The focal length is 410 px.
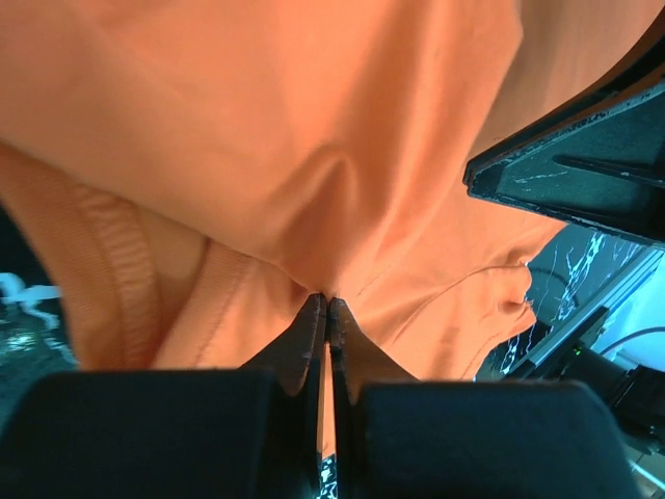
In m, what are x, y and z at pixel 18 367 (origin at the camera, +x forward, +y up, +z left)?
(0.124, -0.035, 0.098)

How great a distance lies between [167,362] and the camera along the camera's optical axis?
0.467 ft

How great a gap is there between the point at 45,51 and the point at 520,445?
11.0 centimetres

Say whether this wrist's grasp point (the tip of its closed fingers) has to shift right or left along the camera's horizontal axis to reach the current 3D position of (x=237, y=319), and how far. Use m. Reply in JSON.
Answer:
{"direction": "left", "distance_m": 0.036}

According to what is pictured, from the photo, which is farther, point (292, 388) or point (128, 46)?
point (128, 46)

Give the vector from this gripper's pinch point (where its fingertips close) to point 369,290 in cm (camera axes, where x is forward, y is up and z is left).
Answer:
(6.0, 0.0, -2.0)

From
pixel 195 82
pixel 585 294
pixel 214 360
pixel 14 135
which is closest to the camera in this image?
pixel 14 135

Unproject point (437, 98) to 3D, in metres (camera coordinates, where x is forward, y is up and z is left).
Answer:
(0.167, 0.064, -0.043)

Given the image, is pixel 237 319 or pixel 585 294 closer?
pixel 237 319

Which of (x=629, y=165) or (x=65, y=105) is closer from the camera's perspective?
(x=65, y=105)

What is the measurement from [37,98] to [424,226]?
14.7cm

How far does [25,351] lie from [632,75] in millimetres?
233

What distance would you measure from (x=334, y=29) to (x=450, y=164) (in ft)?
0.256

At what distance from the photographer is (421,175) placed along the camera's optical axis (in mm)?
174

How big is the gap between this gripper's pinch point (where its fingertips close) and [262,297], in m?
0.031

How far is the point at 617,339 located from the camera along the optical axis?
2.393ft

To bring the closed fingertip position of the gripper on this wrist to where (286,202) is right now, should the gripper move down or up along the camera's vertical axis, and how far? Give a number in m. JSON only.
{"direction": "up", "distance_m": 0.038}

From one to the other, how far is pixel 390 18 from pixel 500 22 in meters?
0.064

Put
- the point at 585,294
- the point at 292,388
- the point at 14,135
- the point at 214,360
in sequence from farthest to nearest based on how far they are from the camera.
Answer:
the point at 585,294
the point at 214,360
the point at 14,135
the point at 292,388

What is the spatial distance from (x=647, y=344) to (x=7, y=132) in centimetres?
93.0

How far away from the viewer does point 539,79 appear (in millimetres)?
226

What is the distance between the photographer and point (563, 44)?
0.738 ft

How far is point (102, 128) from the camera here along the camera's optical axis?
0.322ft

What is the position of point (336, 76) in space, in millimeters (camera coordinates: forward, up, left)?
(144, 63, -1)

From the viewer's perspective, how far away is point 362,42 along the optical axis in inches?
5.66

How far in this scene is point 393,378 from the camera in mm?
75

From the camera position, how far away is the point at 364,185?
0.161m
